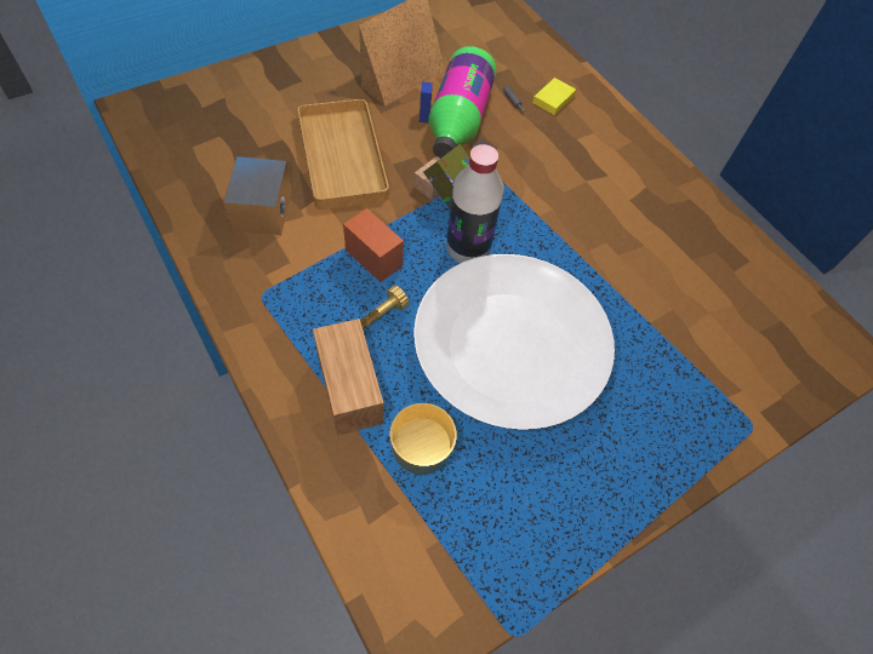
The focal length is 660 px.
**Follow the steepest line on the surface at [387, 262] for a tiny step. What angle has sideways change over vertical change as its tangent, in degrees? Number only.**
0

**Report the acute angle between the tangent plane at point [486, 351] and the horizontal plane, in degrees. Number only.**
0

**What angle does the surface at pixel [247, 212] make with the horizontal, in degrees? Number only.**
90

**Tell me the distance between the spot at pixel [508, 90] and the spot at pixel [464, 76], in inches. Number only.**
4

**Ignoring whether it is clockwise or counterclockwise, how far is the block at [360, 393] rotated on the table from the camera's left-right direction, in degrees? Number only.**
73

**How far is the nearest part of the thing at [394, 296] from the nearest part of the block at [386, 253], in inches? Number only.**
1

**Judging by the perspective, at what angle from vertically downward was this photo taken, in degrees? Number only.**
31

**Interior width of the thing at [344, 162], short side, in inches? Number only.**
4

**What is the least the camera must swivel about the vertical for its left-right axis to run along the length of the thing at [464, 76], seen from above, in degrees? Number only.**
76

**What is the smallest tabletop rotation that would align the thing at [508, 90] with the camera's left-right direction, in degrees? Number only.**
63

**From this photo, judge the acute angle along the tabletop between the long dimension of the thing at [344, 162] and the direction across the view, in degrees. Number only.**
77

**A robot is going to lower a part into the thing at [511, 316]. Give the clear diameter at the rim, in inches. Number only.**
9

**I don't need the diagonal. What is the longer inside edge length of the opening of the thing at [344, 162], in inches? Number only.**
7

